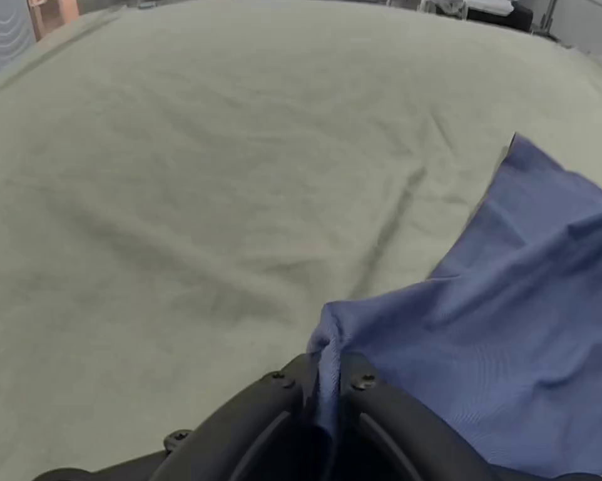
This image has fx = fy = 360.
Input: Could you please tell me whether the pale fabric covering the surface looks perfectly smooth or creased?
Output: The pale fabric has soft creases and wrinkles running across it.
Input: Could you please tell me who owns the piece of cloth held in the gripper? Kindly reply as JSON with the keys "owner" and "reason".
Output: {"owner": null, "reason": "The photo does not show who owns the cloth, so I can't tell."}
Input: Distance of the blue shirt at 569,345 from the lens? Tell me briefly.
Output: Close to 16.7 centimetres.
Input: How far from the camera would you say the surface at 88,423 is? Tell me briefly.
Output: 17.0 centimetres from the camera.
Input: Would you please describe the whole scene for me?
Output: A dark gripper at the bottom of the view is pinching a piece of blue fabric. The rest of the fabric spreads out to the right over a surface covered with a pale, wrinkled cloth. A few partly visible items can be seen beyond the far edge of the surface.
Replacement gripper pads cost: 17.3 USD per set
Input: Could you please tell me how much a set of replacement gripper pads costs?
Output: A set of replacement gripper pads costs 17.3 USD.
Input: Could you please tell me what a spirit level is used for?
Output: A spirit level is used to check whether a surface is perfectly horizontal or vertical.
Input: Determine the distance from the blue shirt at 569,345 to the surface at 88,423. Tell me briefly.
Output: Roughly 28.6 centimetres in a straight line.
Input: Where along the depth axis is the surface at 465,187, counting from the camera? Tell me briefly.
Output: Somewhere near 30.8 centimetres.
